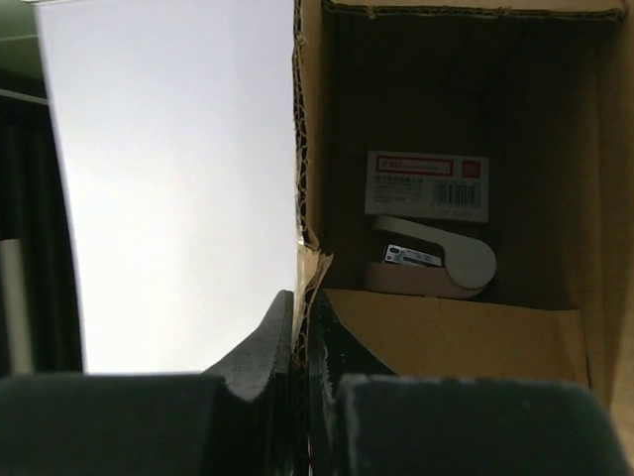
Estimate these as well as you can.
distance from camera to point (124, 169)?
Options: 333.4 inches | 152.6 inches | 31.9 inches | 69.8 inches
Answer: 31.9 inches
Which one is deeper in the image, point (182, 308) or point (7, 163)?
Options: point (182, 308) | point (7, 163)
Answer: point (7, 163)
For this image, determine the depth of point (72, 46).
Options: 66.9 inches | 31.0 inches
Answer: 31.0 inches
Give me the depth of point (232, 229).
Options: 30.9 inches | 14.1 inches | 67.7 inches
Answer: 30.9 inches
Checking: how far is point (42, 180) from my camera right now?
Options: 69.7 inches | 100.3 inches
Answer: 69.7 inches
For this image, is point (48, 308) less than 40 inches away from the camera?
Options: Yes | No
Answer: No
